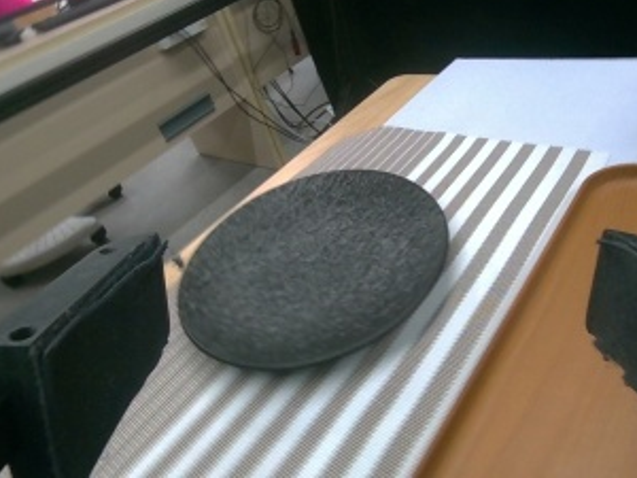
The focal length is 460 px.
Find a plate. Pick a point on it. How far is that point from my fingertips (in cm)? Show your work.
Where the fingertips would meet: at (367, 252), depth ≈ 11.4 cm
Plate: at (313, 264), depth ≈ 35.3 cm
Ahead = object depth - fingertip depth = 35.3 - 11.4 = 23.9 cm
Right of the fingertips ≈ -2.1 cm
Down from the fingertips ≈ 2.5 cm
Straight-line distance = sqrt(ahead^2 + right^2 + down^2) = sqrt(23.9^2 + (-2.1)^2 + 2.5^2) = 24.1 cm
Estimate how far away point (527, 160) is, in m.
0.396
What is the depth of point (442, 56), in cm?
143.9
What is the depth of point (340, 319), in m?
0.296
